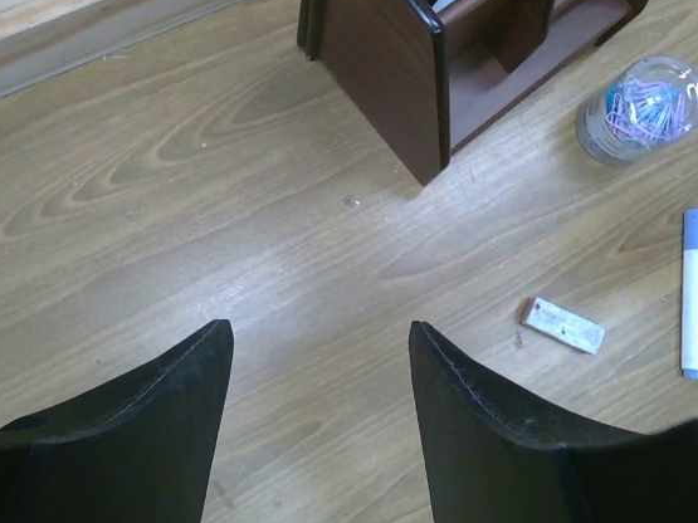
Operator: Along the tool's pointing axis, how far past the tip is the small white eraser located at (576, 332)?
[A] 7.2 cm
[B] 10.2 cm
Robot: B
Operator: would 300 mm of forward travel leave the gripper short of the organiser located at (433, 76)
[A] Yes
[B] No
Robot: B
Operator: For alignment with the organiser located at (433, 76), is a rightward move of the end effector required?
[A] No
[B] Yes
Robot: B
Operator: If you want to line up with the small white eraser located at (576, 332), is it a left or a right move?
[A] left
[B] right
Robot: B
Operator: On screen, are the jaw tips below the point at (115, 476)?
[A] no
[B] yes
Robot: A
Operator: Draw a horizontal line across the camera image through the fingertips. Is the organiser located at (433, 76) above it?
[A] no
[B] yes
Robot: B
